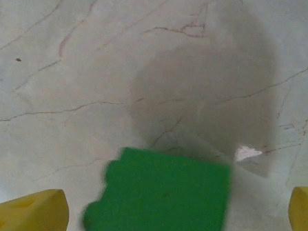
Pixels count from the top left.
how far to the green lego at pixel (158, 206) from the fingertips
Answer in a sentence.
Right now, the green lego at pixel (158, 206) is 0.4 inches from the gripper tips.

